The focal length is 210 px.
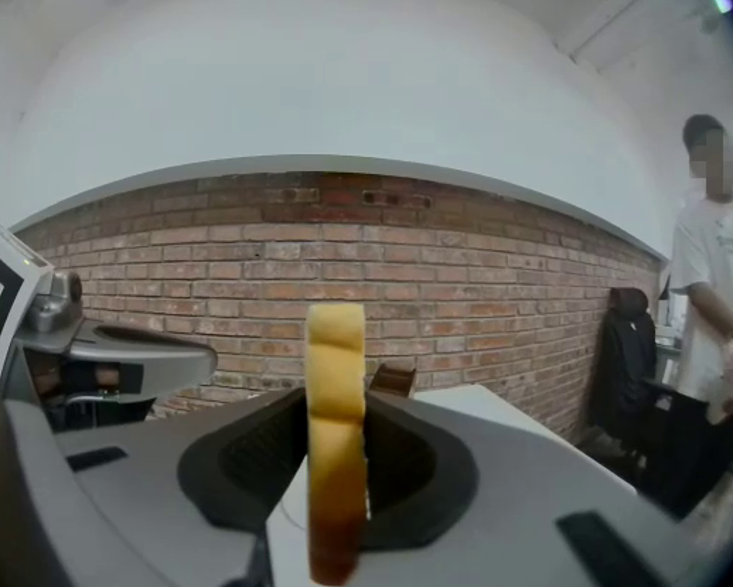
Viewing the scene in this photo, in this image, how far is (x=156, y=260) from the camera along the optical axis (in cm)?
50.0

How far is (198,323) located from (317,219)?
1.612 ft

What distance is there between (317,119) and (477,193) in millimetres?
576

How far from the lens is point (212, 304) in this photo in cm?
54.9

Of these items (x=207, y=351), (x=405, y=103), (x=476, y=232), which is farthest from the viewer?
(x=476, y=232)

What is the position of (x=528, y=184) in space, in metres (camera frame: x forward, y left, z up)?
(0.575, -0.535, 0.345)

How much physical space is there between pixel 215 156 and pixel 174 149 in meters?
0.14

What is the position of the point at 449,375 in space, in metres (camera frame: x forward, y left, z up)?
(0.702, -0.289, -0.281)

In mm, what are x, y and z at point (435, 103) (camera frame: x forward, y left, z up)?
(503, -220, 556)

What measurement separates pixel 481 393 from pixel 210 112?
1.18 m

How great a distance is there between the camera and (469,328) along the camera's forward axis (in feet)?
2.32

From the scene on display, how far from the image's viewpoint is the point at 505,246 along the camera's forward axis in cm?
72.1

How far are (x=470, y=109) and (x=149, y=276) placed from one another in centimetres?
118.1

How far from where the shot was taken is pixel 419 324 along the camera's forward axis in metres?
0.67

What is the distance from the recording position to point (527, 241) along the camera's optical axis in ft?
2.43

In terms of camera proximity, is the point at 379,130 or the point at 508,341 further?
the point at 508,341

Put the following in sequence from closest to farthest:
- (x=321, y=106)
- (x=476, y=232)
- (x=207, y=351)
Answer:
(x=207, y=351) < (x=321, y=106) < (x=476, y=232)

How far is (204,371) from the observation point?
0.12m

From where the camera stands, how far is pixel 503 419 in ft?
1.64

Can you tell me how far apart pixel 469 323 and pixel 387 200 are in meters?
0.49

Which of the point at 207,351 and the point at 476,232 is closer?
the point at 207,351

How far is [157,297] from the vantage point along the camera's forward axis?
1.666 ft

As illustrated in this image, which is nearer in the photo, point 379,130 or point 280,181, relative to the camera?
point 379,130
